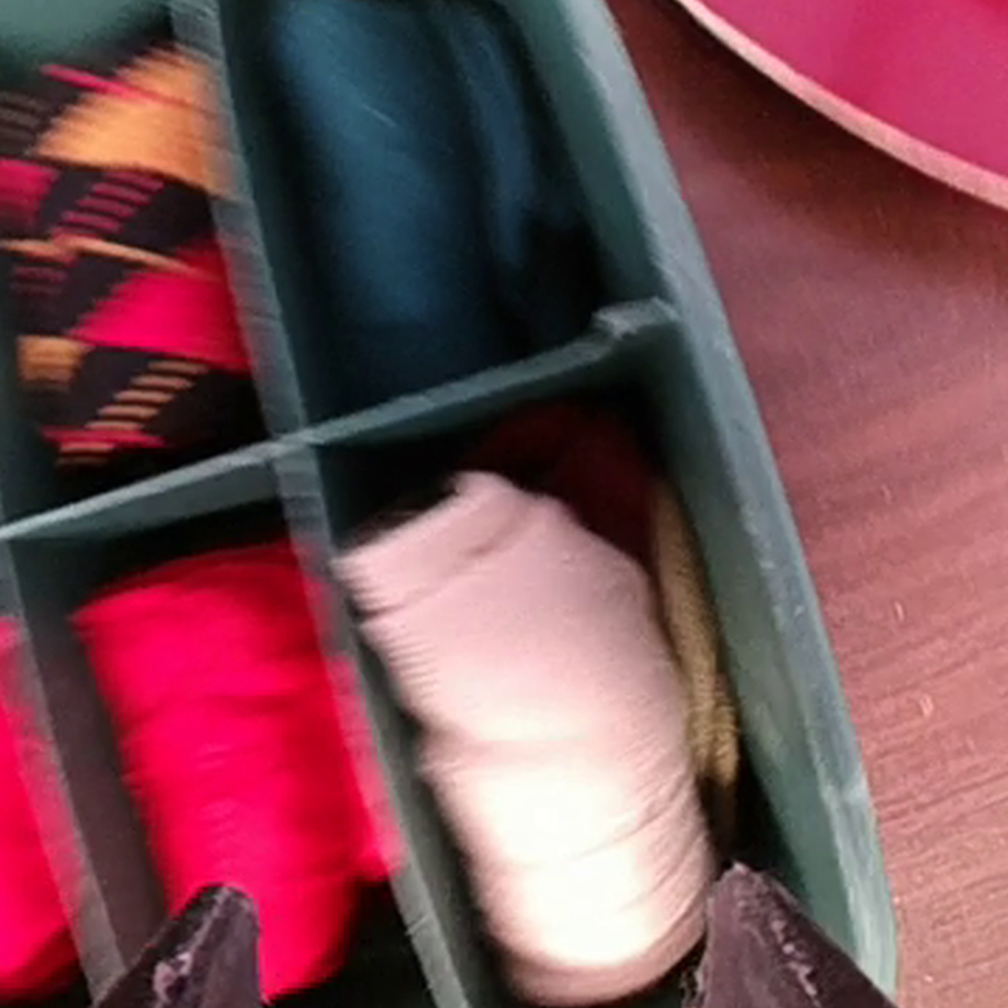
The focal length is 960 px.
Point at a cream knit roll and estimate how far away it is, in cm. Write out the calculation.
Pixel: (516, 634)
Opposite edges: (431, 782), (675, 681)
Size in pixels = √((675 − 431)² + (782 − 681)²) = 264 px
True size ≈ 4.1 cm
Depth = focal length × true size / size in pixels = 960 × 4.1 / 264 = 14.9 cm
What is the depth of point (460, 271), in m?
0.167
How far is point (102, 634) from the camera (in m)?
0.165
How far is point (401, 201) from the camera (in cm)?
16.5
